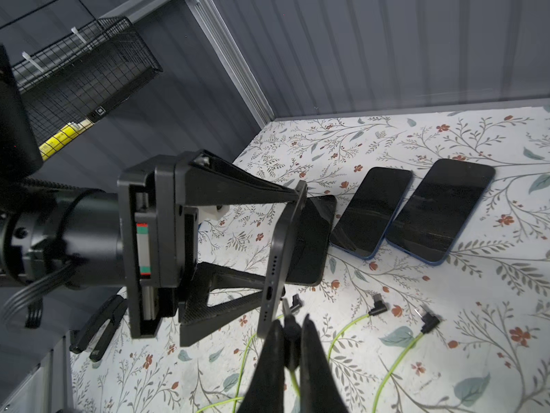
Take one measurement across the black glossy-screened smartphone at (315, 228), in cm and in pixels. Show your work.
True span: about 14.5 cm
Edges: (302, 284), (323, 195)
Apparent span = sqrt((323 - 302)^2 + (284 - 195)^2) = 91 px
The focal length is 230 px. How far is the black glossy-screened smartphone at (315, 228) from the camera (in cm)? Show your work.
Distance = focal length * true span / apparent span = 230 * 14.5 / 91 = 36.6 cm
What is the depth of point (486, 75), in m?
0.37
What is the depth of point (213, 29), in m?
0.63
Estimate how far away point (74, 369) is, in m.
0.42
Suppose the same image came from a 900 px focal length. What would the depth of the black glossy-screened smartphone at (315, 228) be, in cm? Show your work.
Distance = focal length * true span / apparent span = 900 * 14.5 / 91 = 143.4 cm
